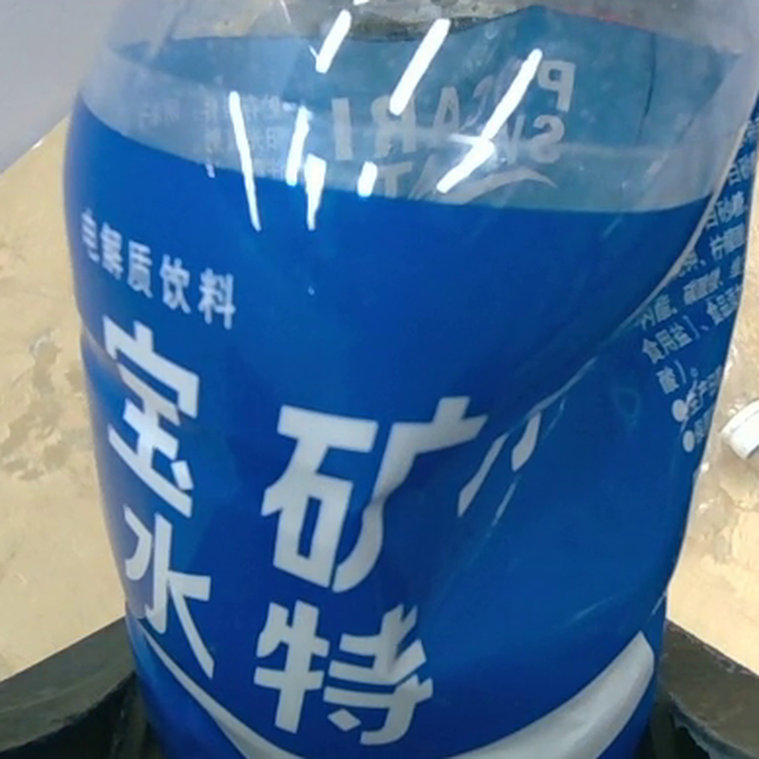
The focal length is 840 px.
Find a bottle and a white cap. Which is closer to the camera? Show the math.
Bottle: at (404, 137), depth ≈ 5.3 cm
White cap: at (750, 432), depth ≈ 49.3 cm
Comparison: 5.3 < 49.3
Closer: bottle
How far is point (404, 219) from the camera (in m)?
0.051
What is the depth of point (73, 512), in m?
0.513
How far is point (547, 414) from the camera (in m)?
0.064
